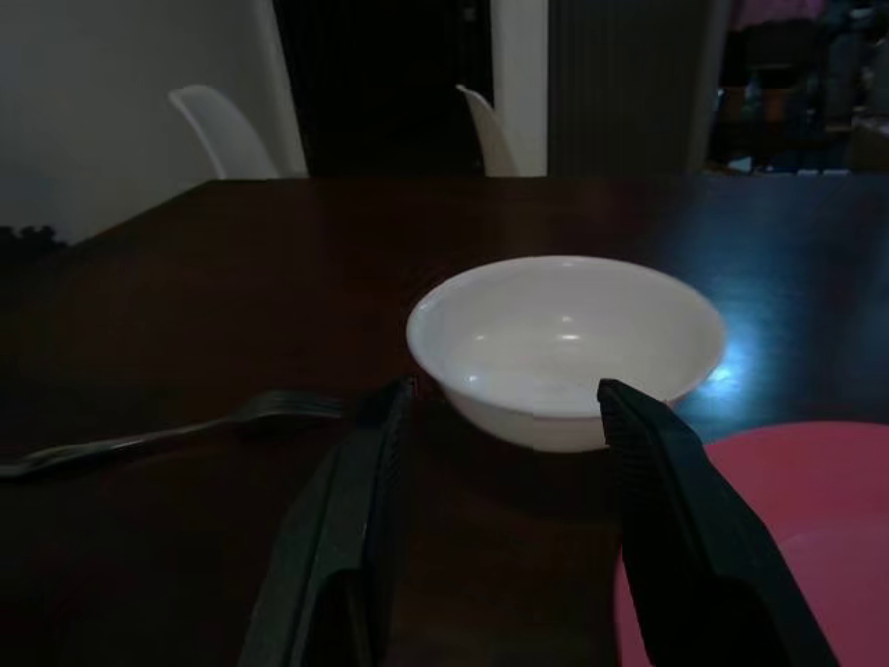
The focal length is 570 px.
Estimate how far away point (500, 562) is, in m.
0.205
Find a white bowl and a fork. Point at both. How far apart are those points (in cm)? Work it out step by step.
White bowl: pixel (520, 336), depth ≈ 32.2 cm
Fork: pixel (272, 403), depth ≈ 29.4 cm
Gap in the image plane ≈ 13.5 cm
Depth gap = 32.2 − 29.4 = 2.8 cm
Total distance = √(gap in the image plane² + depth gap²) = √(13.5² + 2.8²) = 13.8 cm
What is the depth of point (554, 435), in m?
0.217
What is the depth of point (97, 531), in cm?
23.5
